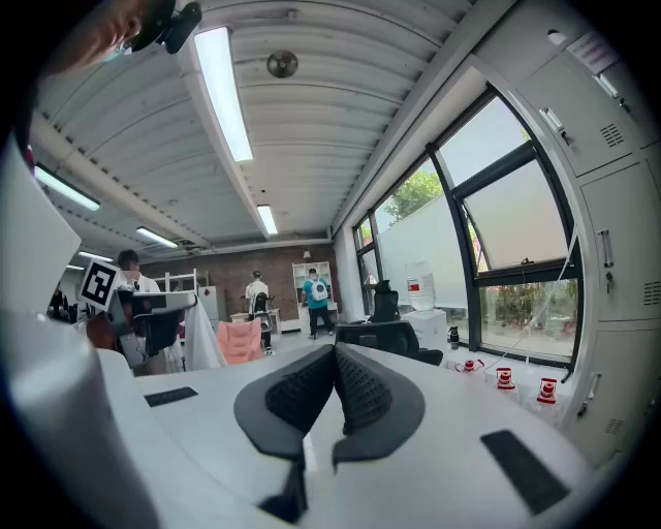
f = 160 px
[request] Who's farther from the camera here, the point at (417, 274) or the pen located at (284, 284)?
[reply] I can't see the pen here.
[request] What's the depth to the chair located at (389, 337)? Round it.
[reply] 2 feet
